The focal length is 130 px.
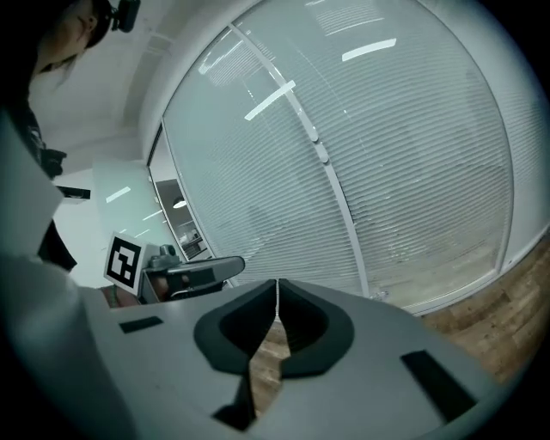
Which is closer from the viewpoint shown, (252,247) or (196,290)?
(196,290)

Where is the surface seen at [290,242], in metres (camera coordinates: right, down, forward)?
(0.084, 0.142, 0.736)

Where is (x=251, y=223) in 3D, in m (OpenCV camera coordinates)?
(-0.153, 0.031, 0.813)

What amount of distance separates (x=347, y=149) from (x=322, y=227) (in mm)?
376

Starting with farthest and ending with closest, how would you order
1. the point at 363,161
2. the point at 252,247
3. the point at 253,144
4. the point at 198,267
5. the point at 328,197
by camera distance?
the point at 252,247, the point at 253,144, the point at 328,197, the point at 363,161, the point at 198,267

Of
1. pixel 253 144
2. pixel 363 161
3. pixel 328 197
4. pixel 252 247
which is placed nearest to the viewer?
pixel 363 161

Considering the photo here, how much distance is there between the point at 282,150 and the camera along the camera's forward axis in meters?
0.587

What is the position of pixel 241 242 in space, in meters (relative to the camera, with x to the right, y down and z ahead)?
(-0.250, 0.179, 0.915)

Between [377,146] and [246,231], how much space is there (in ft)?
2.777

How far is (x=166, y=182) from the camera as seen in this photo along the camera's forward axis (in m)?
1.961

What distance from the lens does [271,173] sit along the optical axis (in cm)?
65.0

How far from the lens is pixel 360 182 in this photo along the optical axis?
47.9cm

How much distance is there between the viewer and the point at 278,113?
52.8 cm

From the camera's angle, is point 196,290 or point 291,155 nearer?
point 196,290

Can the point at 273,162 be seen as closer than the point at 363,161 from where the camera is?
No

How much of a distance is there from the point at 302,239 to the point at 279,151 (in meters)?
0.470

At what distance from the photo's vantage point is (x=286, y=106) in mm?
502

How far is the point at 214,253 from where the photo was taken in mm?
1130

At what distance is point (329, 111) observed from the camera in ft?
1.428

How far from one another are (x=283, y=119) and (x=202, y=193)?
78.7 cm

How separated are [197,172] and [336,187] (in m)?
0.976

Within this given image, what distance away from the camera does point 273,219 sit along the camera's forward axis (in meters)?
0.733

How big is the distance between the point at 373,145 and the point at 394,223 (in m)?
0.349
